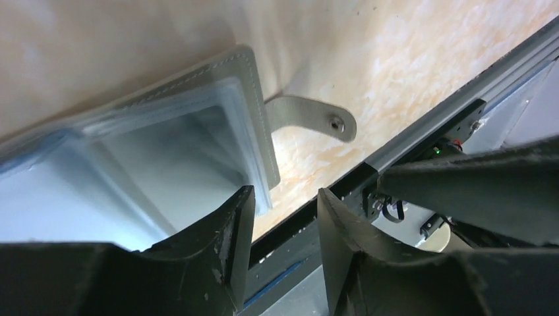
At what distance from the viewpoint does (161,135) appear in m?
0.113

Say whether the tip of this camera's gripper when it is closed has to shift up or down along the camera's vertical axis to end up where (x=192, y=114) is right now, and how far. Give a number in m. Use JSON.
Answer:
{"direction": "up", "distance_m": 0.037}

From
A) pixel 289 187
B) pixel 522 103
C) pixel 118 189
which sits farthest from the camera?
pixel 522 103

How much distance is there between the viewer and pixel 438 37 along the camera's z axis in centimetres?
21.4

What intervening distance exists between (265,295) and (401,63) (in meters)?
0.277

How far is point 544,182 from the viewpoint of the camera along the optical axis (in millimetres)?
78

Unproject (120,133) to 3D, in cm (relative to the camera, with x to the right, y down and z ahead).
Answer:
(-6.1, -0.9, 10.5)

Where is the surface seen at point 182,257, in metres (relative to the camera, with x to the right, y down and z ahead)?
(-0.022, 0.021, 0.060)

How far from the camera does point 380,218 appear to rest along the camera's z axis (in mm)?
381

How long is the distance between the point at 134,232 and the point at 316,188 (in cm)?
15.0

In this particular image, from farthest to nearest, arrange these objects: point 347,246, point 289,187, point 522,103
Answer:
point 522,103 → point 289,187 → point 347,246

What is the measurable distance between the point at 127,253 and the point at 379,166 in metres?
0.282

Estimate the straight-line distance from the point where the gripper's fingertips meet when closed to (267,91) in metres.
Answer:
0.055

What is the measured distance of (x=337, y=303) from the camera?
0.292 feet

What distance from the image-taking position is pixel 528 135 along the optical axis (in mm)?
531

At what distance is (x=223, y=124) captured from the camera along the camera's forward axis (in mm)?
123

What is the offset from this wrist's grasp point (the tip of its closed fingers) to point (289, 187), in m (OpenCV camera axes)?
(0.004, 0.003, 0.071)

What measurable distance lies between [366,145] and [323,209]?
15.3 centimetres

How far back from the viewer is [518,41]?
0.316m

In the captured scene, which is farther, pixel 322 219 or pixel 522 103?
pixel 522 103

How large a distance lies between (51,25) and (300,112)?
10.9cm

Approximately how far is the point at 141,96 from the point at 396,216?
1.147ft

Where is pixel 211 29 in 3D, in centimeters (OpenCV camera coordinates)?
(-2.9, -5.2, 11.3)

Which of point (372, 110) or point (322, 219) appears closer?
point (322, 219)

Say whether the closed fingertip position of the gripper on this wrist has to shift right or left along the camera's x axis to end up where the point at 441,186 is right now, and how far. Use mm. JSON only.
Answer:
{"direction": "right", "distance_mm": 53}

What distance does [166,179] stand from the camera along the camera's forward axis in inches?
5.03
